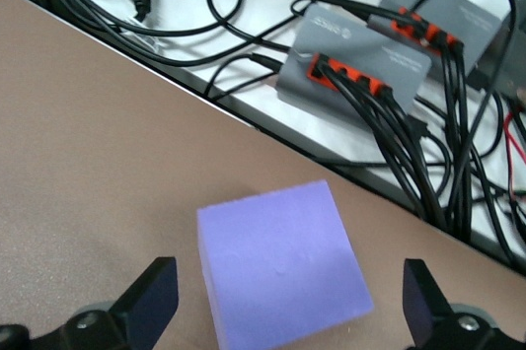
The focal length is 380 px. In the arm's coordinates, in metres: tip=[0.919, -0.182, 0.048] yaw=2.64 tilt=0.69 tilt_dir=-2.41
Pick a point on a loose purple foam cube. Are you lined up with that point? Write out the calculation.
Loose purple foam cube: at (282, 280)
Where the gripper would land if lowered straight down: (289, 279)
Gap right in the picture ≈ -0.005 m
Gap up in the picture ≈ -0.003 m
Picture right, in the arm's axes = (cos(yaw), sin(yaw)) = (cos(2.64), sin(2.64)) = (-0.877, 0.481)
Picture up, in the arm's axes = (-sin(yaw), cos(yaw)) = (-0.481, -0.877)
Move = gap right × picture right + gap up × picture up = -0.005 × (-0.877, 0.481) + (-0.003) × (-0.481, -0.877) = (0.006, 0.000) m
Goal = tip + move = (0.919, -0.182) + (0.006, 0.000) = (0.925, -0.182) m
Distance to move = √(0.006² + 0.000²) = 0.006 m
Lined up (within 0.02 m)? 0.006 < 0.02, so yes
